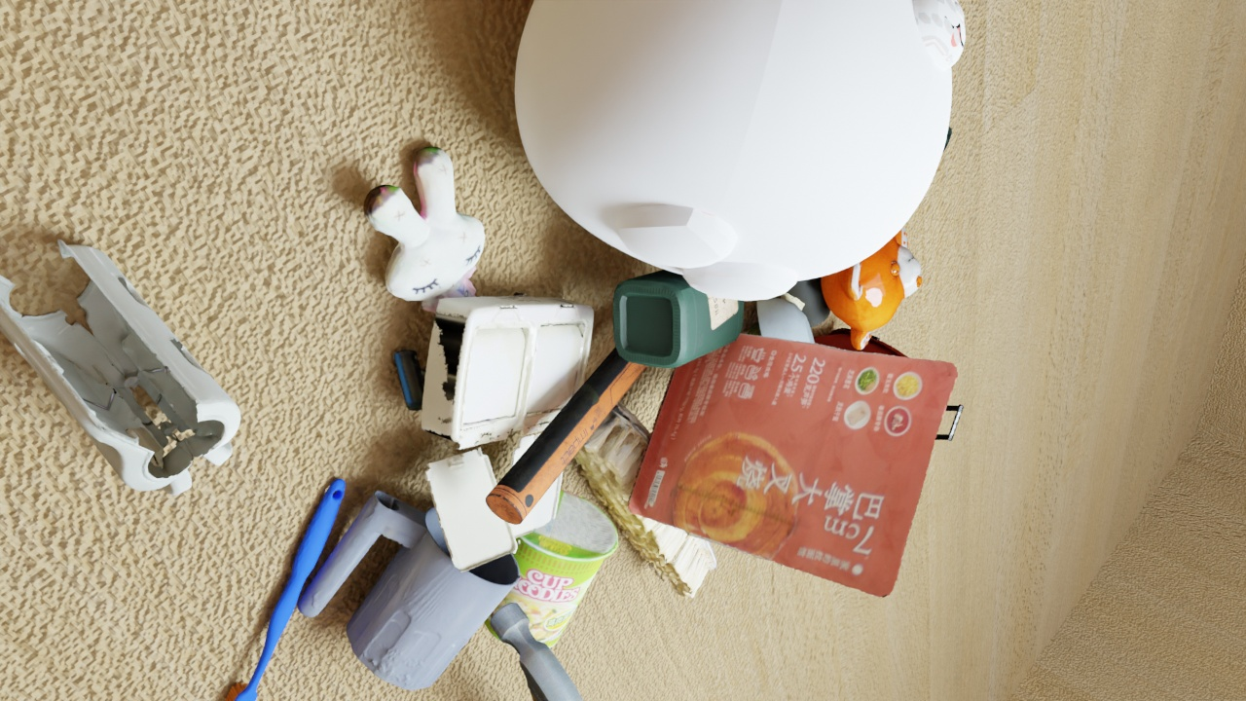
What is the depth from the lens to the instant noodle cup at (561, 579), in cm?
73.7
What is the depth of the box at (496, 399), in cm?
63.7
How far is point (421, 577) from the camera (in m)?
0.60
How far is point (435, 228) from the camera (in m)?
0.56
